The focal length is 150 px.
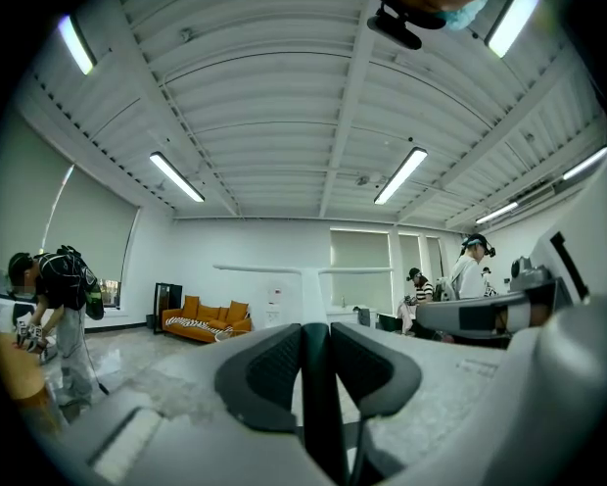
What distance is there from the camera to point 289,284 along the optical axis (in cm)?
271.2

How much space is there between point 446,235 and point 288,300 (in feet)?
14.621

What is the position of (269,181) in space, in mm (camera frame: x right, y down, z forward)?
(-538, -972, 2227)

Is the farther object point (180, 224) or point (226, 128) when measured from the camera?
point (180, 224)

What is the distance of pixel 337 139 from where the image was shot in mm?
1304

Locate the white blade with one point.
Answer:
[286,268]

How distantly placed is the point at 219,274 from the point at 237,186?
5.699 ft

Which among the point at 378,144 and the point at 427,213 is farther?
the point at 427,213

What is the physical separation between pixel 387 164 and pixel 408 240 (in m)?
2.234

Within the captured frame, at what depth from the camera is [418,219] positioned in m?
2.901

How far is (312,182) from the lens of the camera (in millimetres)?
2224

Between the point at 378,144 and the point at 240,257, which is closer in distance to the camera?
the point at 378,144

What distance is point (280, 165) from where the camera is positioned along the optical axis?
184.8cm

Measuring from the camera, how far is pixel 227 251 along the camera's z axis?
9.412 ft

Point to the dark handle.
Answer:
(315, 386)

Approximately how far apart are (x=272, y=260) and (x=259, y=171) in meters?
1.607

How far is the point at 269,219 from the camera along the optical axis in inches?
121.62

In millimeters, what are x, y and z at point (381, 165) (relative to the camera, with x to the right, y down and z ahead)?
(1045, -1071, 1730)

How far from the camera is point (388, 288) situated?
2801 millimetres
